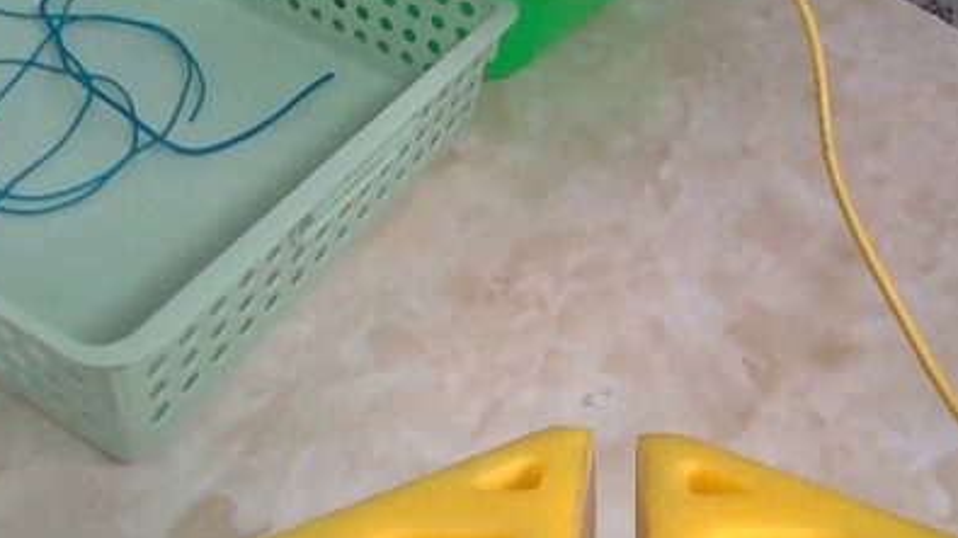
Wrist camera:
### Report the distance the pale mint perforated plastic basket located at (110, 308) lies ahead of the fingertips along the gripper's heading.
24.1cm

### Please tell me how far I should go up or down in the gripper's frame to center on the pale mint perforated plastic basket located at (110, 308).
down: 16.1cm

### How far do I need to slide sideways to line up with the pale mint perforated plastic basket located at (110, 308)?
left: 20.4cm

